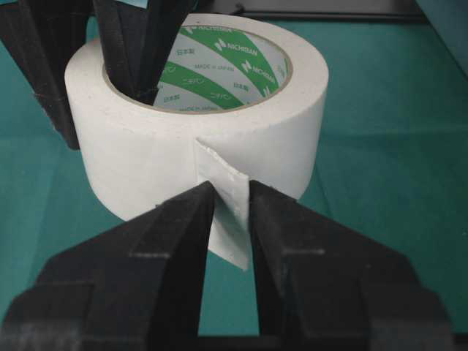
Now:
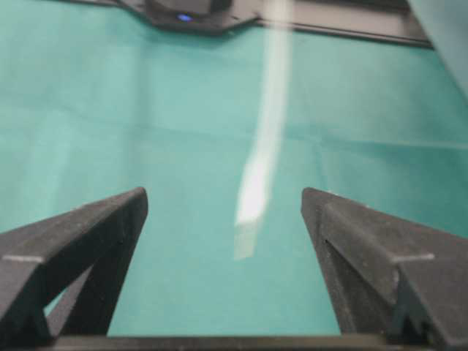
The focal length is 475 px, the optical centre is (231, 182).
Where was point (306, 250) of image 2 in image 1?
hidden
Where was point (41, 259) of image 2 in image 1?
on the gripper
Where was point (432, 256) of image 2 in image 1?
on the gripper
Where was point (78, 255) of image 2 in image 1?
on the gripper
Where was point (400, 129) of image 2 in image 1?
[396, 116]
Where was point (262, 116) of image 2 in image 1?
hidden
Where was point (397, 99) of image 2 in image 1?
[392, 83]
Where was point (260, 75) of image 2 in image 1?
hidden
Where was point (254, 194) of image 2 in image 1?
hidden
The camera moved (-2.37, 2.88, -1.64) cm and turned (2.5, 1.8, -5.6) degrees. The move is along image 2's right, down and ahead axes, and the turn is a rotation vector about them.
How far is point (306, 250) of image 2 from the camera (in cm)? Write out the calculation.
Same point in image 1: hidden, so can't triangulate
Depth ≈ 39.5 cm
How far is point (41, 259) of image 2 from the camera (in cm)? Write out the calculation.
Same point in image 1: it moves with the camera, so can't triangulate
Depth ≈ 8.7 cm
